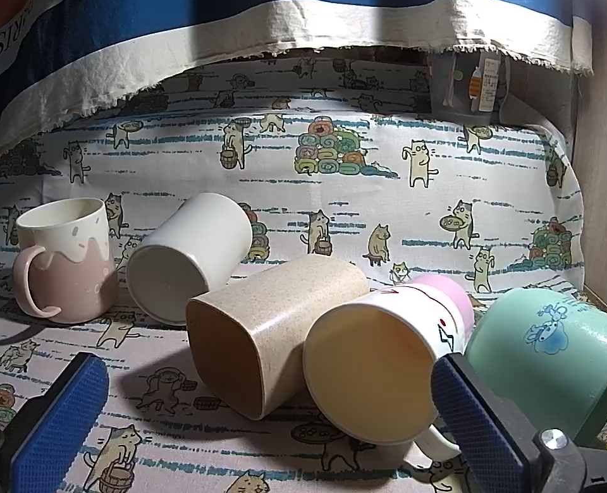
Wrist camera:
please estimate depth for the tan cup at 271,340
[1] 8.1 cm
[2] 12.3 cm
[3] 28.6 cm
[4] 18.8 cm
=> [4] 18.8 cm
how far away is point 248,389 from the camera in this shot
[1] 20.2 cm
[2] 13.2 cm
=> [1] 20.2 cm
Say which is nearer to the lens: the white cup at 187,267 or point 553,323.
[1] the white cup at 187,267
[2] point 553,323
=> [2] point 553,323
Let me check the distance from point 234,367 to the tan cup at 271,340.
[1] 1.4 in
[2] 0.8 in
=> [1] 1.4 in
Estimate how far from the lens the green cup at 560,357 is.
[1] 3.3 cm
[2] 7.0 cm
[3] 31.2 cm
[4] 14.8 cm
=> [4] 14.8 cm
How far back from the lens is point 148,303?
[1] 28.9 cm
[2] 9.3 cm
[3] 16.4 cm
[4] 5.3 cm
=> [1] 28.9 cm
